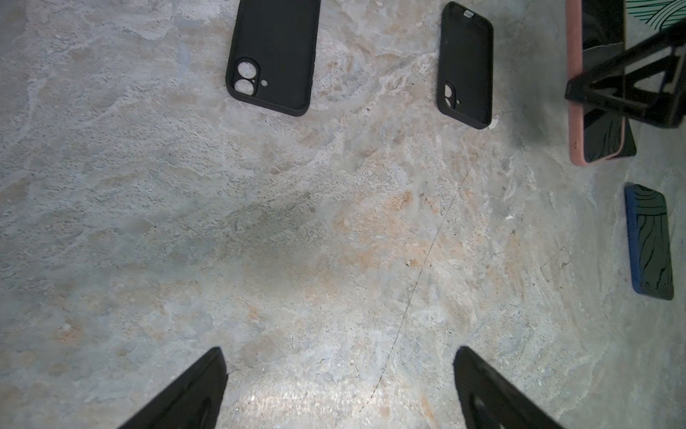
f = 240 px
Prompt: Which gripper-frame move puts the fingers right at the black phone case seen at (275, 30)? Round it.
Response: 0.06 metres left, 0.14 metres up and 0.23 metres forward.

